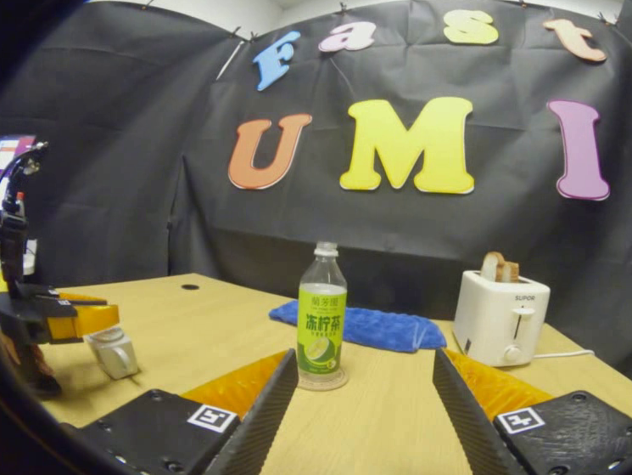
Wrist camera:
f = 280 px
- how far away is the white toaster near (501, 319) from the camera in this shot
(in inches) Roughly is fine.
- Somewhere near 12 in.
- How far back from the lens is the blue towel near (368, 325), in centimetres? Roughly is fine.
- The camera is 52 cm from the blue towel near (368, 325).
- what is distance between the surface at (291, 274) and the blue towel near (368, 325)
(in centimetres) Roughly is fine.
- They're about 32 cm apart.
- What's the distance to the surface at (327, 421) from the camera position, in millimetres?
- Around 241 mm.
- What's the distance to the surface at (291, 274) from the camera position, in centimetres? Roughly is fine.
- The camera is 78 cm from the surface at (291, 274).
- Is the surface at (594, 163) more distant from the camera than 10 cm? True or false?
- True.
